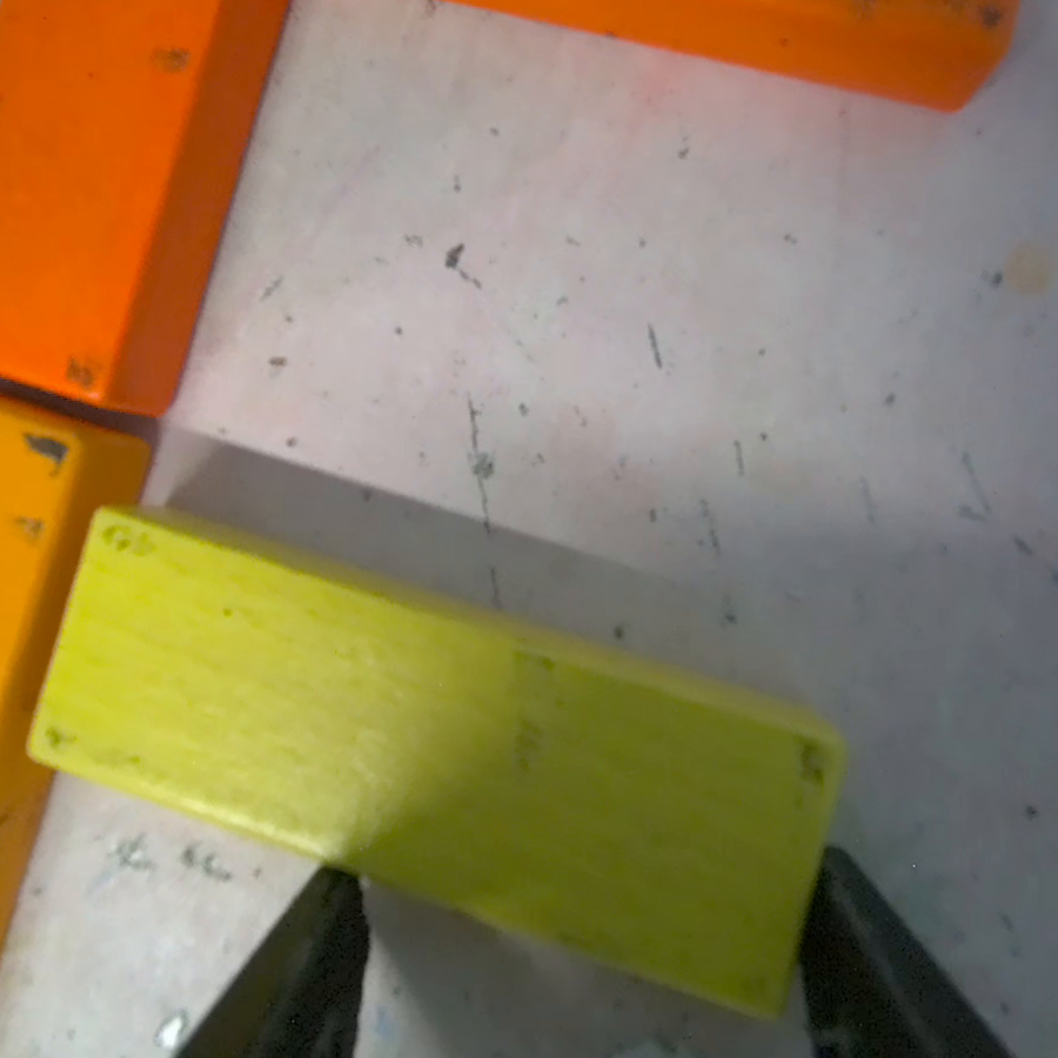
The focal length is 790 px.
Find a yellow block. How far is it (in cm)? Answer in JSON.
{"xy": [584, 795], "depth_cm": 8.6}
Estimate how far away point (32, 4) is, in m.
0.099
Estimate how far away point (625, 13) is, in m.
0.100
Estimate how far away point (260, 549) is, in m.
0.093
